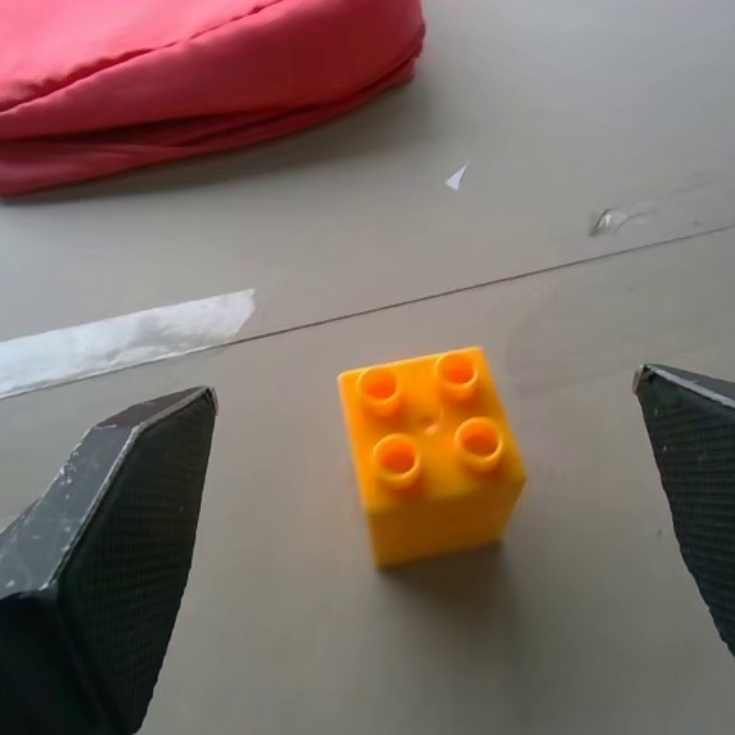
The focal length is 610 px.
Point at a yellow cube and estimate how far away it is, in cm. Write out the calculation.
Position in the image: (429, 452)
Opposite edges: (356, 471), (515, 438)
Size in the image = √((515 - 356)² + (471 - 438)²) = 162 px
Real size ≈ 3.2 cm
Depth = focal length × real size / size in the image = 610 × 3.2 / 162 = 12.0 cm
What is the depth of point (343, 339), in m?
0.187
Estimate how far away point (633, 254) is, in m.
0.205
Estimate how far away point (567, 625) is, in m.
0.131
